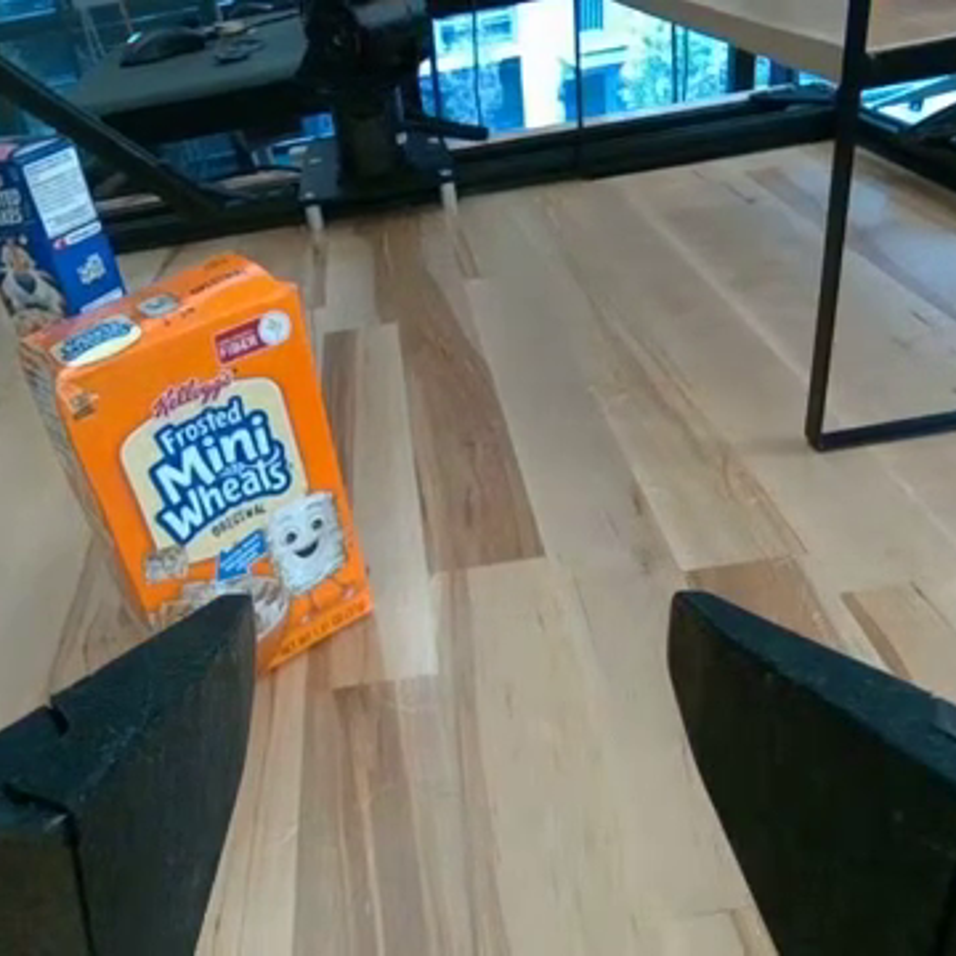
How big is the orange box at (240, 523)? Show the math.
True size ≈ 12.8 cm
Opposite edges: (143, 290), (295, 655)
Apparent size = √((295 − 143)² + (655 − 290)²) = 395 px
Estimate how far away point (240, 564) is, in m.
0.267
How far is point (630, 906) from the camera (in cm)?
20.8
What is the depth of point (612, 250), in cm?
55.4
